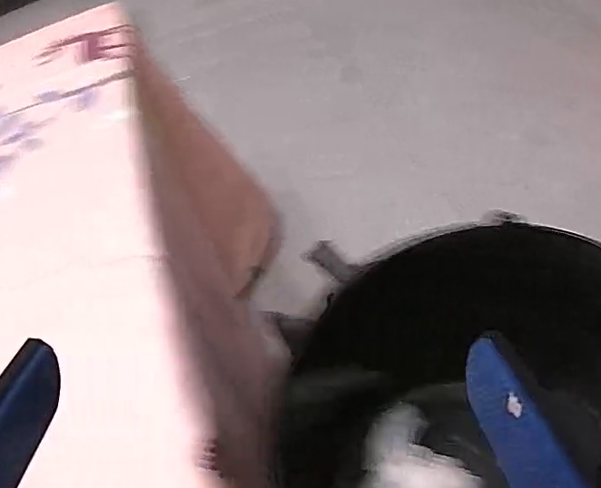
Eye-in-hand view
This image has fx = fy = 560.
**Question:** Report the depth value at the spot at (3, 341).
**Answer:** 29cm

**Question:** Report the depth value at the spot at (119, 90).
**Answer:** 44cm

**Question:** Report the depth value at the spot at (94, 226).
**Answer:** 34cm

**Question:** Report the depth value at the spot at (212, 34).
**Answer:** 128cm

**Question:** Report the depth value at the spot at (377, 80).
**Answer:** 107cm

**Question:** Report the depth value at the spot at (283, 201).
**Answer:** 90cm

